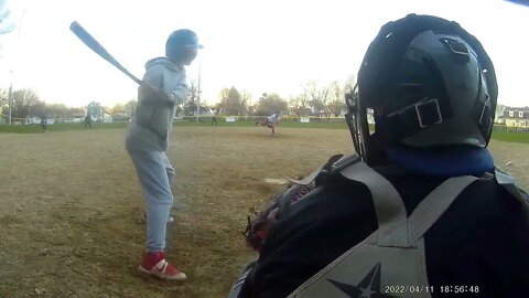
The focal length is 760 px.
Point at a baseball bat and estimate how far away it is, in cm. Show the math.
Location: (99, 49)
Edge pixels: (71, 24), (140, 84)
Span in pixels = √((140 − 71)² + (84 − 24)²) = 91 px
Physical span ≈ 50.8 cm
Distance = focal length × physical span / span in pixels = 760 × 50.8 / 91 = 424.3 cm
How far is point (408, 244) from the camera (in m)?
3.047
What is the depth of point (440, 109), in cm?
316.2
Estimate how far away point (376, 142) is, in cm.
326.5
